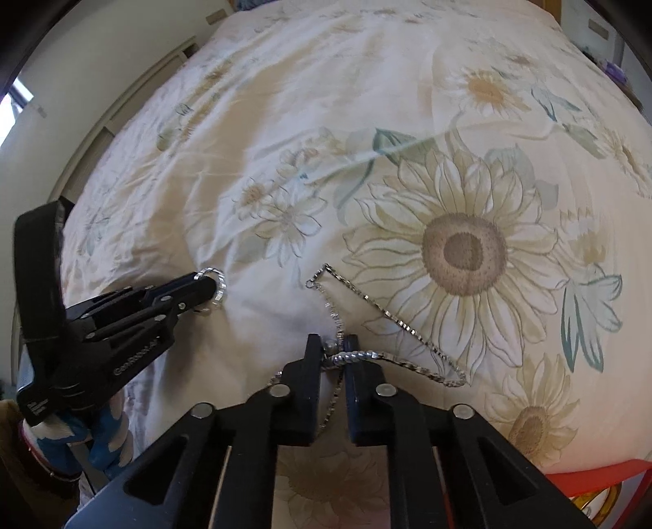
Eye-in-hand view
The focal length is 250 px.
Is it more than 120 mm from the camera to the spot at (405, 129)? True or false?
True.
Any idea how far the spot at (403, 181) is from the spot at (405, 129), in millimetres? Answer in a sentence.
distance from the spot at (403, 181) to the spot at (405, 129) is roughly 58 mm
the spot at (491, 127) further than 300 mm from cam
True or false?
False.
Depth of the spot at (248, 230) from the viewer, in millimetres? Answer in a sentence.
The camera depth at the spot at (248, 230) is 172 mm.
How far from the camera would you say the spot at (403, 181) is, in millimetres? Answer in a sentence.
In this image, the depth of the spot at (403, 181) is roughly 146 mm.
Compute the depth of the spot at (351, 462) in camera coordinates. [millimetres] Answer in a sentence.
The camera sees the spot at (351, 462) at a depth of 107 mm.
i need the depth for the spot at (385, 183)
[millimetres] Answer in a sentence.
The distance between the camera and the spot at (385, 183) comes out to 148 mm.
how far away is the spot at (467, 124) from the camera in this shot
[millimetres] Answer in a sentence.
In camera coordinates, the spot at (467, 124) has a depth of 152 mm.
